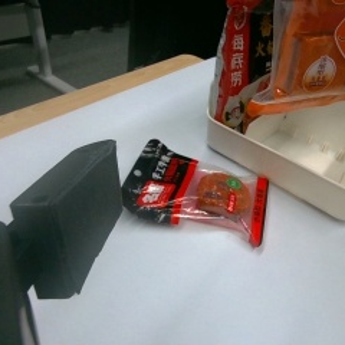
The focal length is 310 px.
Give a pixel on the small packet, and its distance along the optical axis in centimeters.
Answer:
(199,190), 33.4 centimeters

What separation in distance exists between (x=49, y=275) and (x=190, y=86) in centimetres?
52.4

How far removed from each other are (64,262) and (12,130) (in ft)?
1.376

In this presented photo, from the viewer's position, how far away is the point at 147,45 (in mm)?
1578

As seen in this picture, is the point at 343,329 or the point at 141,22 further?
the point at 141,22

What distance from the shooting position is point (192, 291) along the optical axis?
26.7cm

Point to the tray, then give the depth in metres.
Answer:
(317,154), 0.428 metres

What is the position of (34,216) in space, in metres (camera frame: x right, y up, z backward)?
(-0.028, -0.009, -0.069)

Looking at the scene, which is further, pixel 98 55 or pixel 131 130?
pixel 98 55

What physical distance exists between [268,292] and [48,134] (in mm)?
324

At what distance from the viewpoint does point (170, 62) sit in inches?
26.56

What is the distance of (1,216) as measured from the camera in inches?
12.53

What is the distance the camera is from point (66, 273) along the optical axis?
0.074 metres

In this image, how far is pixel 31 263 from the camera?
2.74 inches

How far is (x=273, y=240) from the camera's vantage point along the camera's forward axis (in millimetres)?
311

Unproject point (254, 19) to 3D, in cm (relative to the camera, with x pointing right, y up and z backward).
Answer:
(9.3, 17.3, -34.1)

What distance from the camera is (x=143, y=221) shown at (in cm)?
32.2

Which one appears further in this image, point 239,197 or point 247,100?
point 247,100

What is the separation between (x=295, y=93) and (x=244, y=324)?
22.8 centimetres
